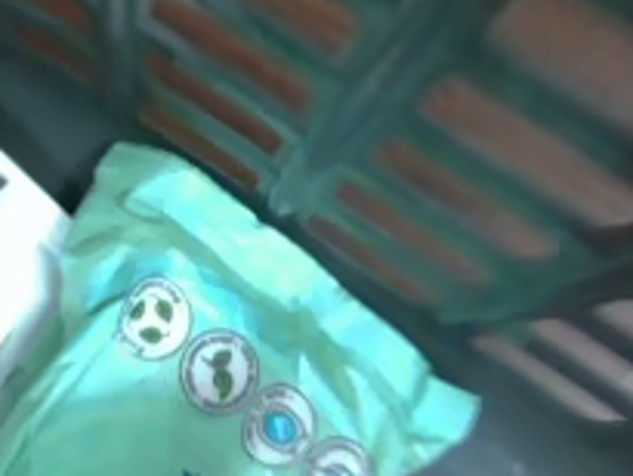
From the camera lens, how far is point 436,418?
0.656 ft

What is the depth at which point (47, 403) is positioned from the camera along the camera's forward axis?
0.172 m

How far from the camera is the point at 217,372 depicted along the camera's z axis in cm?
18.0

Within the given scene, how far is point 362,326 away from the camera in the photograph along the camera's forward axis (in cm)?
19.5

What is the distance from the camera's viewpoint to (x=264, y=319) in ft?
0.610

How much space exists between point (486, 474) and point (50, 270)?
0.093 meters

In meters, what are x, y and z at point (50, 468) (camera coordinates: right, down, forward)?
(-0.046, 0.041, 0.170)

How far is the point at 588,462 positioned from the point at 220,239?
7.9 centimetres

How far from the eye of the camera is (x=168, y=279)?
18.0 centimetres

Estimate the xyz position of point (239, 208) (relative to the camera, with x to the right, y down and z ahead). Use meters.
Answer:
(-0.015, -0.006, 0.192)

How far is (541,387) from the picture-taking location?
18.8cm

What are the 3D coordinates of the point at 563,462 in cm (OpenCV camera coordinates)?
(4.5, 4.2, 20.3)

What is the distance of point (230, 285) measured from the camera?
7.29 inches

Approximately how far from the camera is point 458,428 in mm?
202
